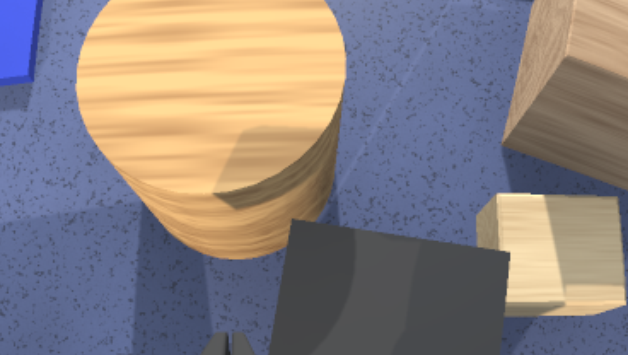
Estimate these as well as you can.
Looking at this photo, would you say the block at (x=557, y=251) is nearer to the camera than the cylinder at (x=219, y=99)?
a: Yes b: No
b

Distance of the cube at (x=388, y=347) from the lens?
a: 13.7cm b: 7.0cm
a

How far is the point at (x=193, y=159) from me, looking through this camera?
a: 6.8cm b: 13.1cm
b

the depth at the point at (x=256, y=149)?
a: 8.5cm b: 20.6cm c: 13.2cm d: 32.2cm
c

